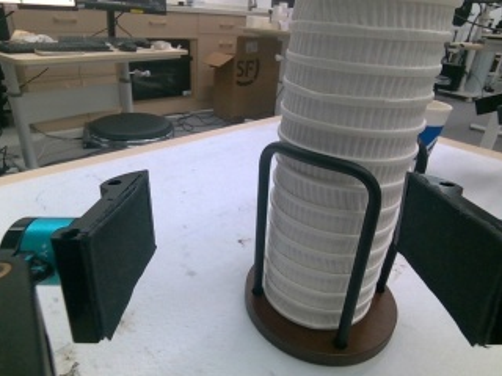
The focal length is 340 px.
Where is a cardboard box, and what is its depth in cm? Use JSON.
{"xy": [245, 69], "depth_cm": 263.1}
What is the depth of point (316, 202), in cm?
17.8
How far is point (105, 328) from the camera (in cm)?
7.0
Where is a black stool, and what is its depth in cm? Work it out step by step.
Pixel: (118, 130)
Endpoints: (85, 130), (173, 130)
Size in pixels = 173 - 85 = 88 px
Actual size ≈ 31.1 cm
Distance from the camera = focal length · actual size / size in pixels = 340 · 31.1 / 88 = 120.2 cm
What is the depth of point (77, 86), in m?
1.915
